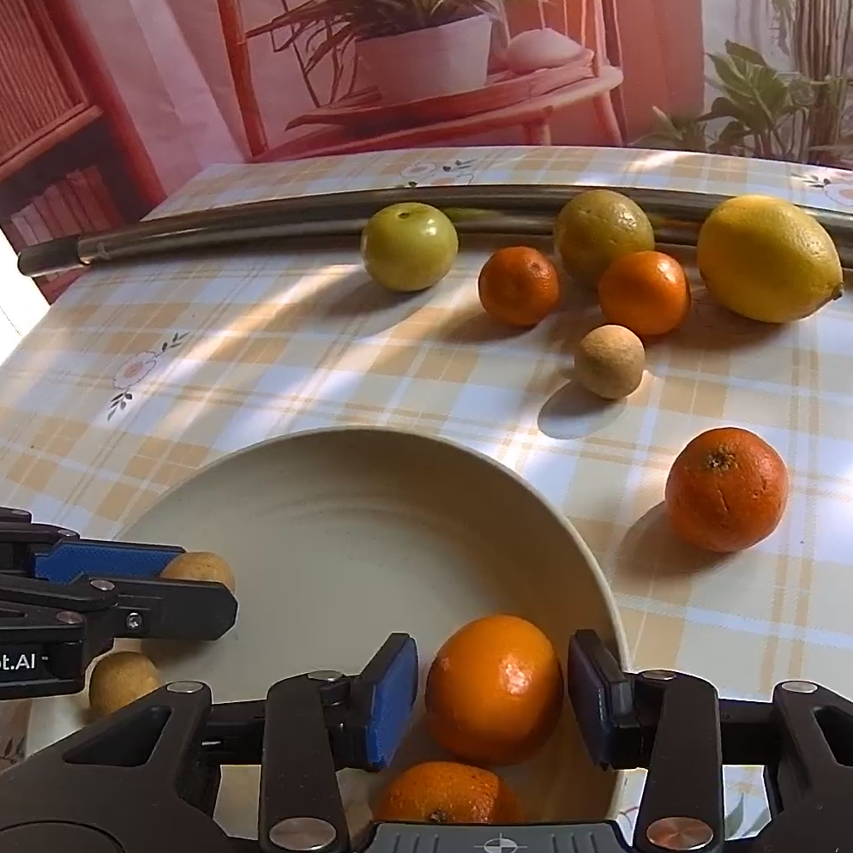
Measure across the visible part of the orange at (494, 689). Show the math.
True span ≈ 3.6 cm
Endpoints: (494, 615), (494, 765)
Span in pixels = 765 - 615 = 150 px
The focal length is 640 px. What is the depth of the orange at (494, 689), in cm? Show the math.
Distance = focal length × true span / span in pixels = 640 × 3.6 / 150 = 15.4 cm
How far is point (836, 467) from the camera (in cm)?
20.5
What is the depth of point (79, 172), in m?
0.51
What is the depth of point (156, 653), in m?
0.20
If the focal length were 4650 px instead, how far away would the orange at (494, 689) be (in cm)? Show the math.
Distance = focal length × true span / span in pixels = 4650 × 3.6 / 150 = 111.6 cm
